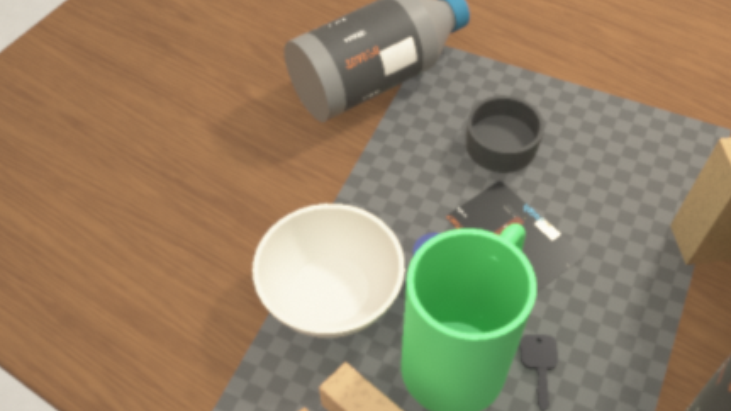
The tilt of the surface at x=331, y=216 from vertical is 18 deg.
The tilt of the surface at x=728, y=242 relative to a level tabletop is 90 deg.
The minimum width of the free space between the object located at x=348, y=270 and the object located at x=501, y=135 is 4.1 inches.
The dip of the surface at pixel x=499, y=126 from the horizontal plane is 0 deg.
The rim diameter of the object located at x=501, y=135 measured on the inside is 2.0 inches.
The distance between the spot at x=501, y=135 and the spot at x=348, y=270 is 6.6 inches.
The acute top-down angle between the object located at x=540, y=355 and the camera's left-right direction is 87 deg.
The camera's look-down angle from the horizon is 54 deg.
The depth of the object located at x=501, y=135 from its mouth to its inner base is 0.7 inches.
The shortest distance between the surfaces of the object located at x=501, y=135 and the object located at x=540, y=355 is 5.3 inches.
